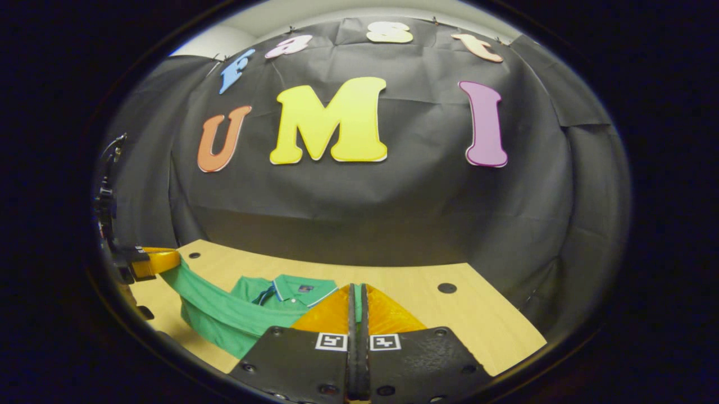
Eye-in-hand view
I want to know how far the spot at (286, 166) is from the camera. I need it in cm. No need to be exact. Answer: 47
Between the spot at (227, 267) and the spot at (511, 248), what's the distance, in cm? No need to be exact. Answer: 93
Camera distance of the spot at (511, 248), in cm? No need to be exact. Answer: 42
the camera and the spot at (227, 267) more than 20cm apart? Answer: Yep
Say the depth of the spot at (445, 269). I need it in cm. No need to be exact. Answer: 49
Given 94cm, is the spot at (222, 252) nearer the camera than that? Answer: Yep
